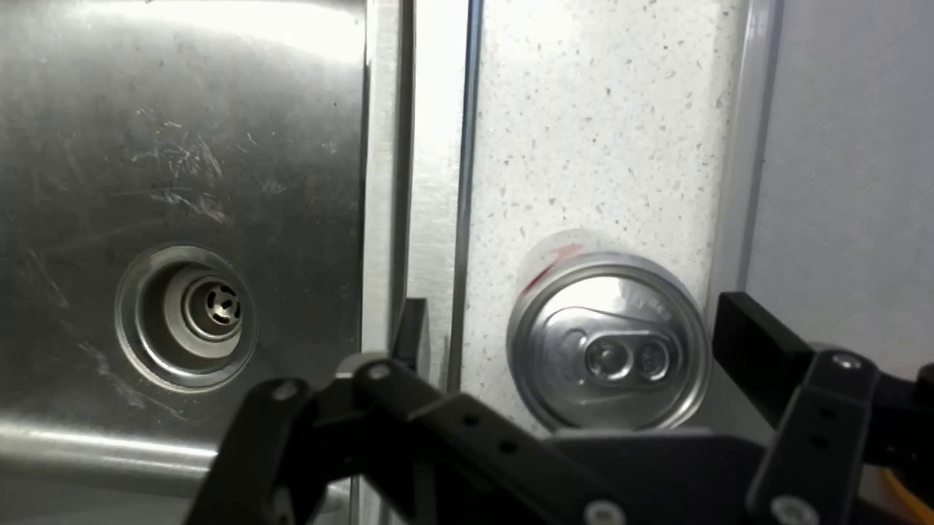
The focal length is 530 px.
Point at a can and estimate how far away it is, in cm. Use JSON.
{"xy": [611, 356], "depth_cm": 14.8}
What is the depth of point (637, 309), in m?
0.147
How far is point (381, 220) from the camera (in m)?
0.255
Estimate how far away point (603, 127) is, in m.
0.238
